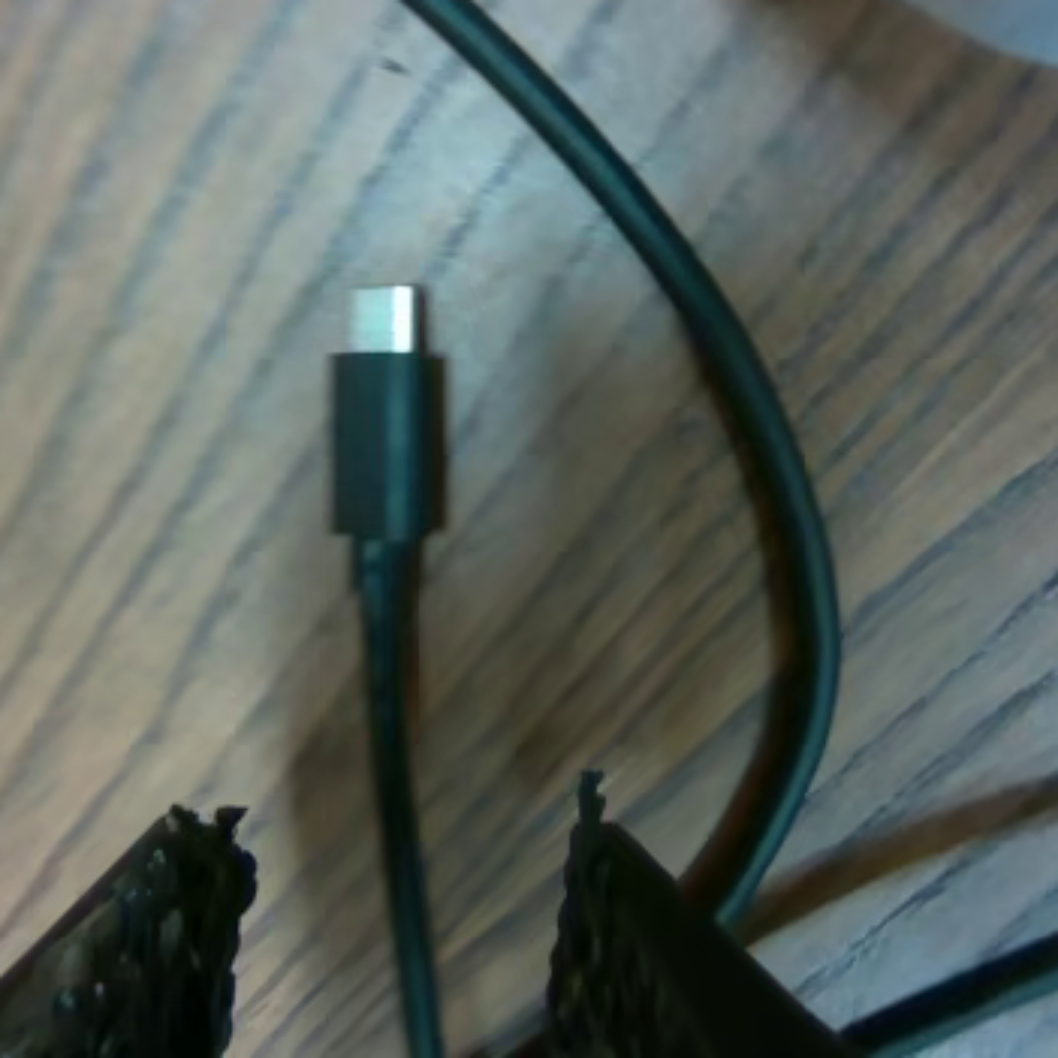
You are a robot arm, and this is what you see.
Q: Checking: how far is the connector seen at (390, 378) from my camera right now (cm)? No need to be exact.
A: about 11 cm
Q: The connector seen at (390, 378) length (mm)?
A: about 28 mm
